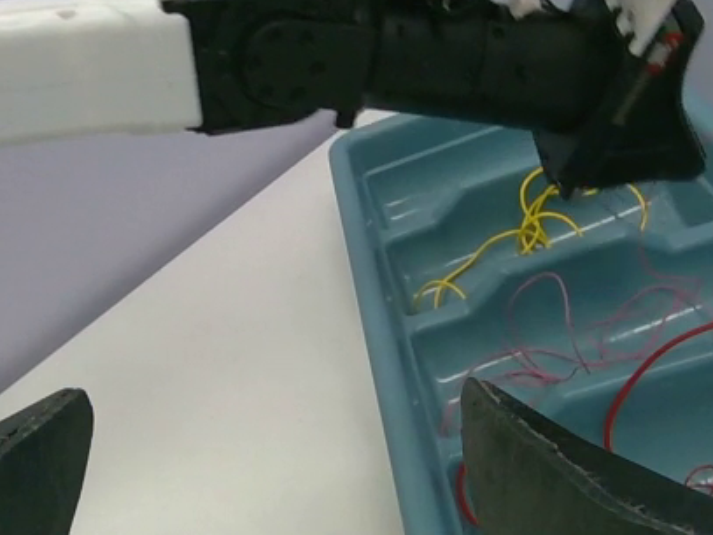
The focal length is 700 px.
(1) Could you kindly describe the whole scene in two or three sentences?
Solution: A blue-green tray divided into compartments sits on a white surface, with thin yellow, pink and red strands lying inside it. A black and white robot arm extends across the top of the view, its end over the tray. Two dark gripper fingers show at the lower part of the frame, and a plain greyish-purple area lies beyond the white surface.
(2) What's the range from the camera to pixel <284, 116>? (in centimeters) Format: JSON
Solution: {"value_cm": 30.2}
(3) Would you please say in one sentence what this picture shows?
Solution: A black and white robot arm reaches over a blue-green compartmented tray holding yellow, pink and red cords, with dark gripper fingers in the foreground.
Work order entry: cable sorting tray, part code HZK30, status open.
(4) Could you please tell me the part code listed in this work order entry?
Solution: The part code is HZK30.
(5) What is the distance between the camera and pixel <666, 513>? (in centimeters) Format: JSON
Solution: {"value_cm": 7.9}
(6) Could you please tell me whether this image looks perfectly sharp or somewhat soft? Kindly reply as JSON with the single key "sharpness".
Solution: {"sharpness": "somewhat soft"}
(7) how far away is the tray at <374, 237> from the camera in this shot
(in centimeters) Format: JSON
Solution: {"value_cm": 60.6}
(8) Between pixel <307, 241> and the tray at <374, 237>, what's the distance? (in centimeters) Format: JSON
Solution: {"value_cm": 16.5}
